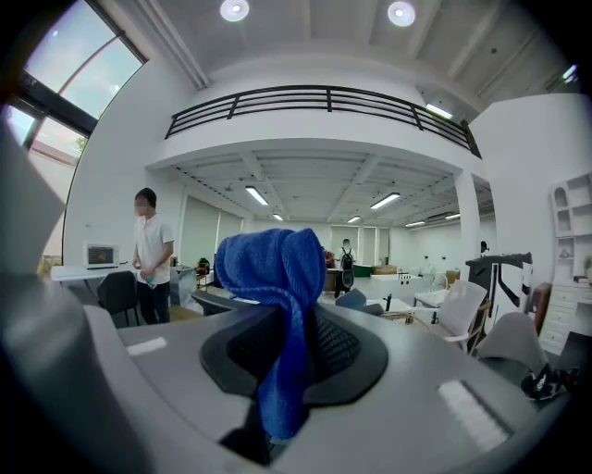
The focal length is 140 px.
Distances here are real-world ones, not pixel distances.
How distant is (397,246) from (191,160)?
7680 mm

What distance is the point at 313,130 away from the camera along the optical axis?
1.425 metres

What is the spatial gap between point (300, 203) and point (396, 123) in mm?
3632

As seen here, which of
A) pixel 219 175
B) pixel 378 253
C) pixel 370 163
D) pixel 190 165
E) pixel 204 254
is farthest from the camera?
pixel 378 253

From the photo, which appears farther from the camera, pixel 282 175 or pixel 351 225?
pixel 351 225

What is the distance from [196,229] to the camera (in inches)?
137.40

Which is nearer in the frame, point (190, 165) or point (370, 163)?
point (370, 163)

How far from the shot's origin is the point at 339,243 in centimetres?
600.7

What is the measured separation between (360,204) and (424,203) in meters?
2.053

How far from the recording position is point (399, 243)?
219.80 inches

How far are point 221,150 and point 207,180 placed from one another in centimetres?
194.2

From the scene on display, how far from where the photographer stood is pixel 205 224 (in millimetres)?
3872

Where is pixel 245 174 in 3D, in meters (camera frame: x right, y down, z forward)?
(-1.176, -1.318, 2.849)

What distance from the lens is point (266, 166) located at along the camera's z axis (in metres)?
2.491

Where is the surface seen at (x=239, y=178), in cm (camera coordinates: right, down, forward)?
(-140.6, -131.7, 302.3)

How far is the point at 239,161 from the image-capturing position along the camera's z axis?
2328 millimetres

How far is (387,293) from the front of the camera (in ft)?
11.238
